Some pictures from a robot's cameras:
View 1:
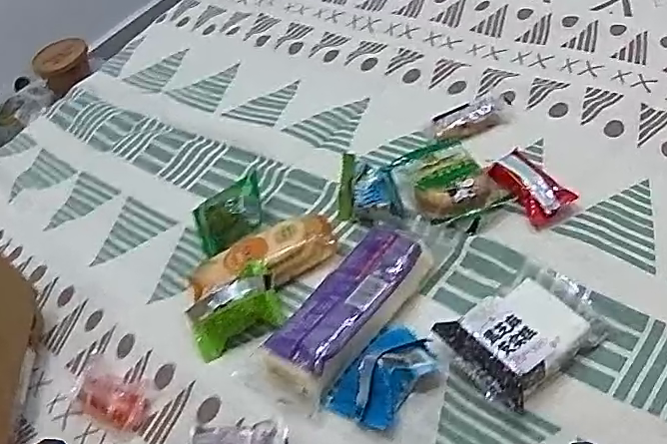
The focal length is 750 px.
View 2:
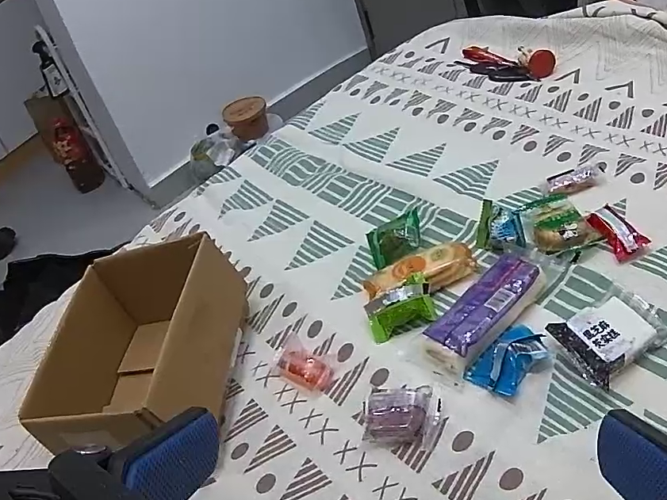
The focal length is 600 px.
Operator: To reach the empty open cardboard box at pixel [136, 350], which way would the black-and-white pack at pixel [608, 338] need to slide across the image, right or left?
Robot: Left.
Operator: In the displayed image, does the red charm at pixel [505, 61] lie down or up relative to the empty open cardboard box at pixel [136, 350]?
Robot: Up.
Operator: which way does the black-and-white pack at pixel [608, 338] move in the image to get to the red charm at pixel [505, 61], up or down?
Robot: Up.
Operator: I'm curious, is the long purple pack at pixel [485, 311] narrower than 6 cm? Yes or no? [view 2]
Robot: Yes.
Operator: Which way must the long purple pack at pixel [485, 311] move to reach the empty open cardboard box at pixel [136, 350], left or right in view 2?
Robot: Left.
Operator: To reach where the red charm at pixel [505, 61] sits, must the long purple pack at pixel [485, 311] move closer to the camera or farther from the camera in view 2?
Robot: Farther.
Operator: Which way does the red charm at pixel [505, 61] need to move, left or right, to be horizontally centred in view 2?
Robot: Left.
